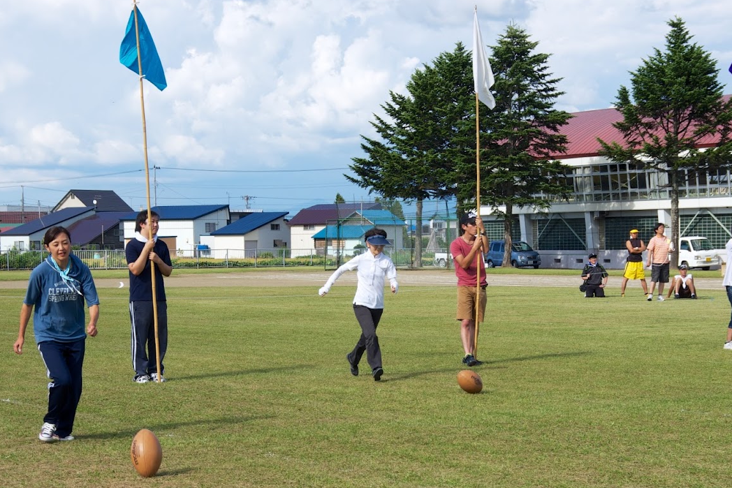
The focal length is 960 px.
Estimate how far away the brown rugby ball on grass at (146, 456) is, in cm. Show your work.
Endpoints: (146, 428), (146, 477)
Actual size ≈ 35.3 cm
Size in pixels = 477 - 428 = 49 px
Depth = focal length × actual size / size in pixels = 960 × 35.3 / 49 = 691.6 cm
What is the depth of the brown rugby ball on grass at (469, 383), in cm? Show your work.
Endpoints: (457, 381), (482, 381)
Actual size ≈ 27.5 cm
Size in pixels = 482 - 457 = 25 px
Depth = focal length × actual size / size in pixels = 960 × 27.5 / 25 = 1056.0 cm
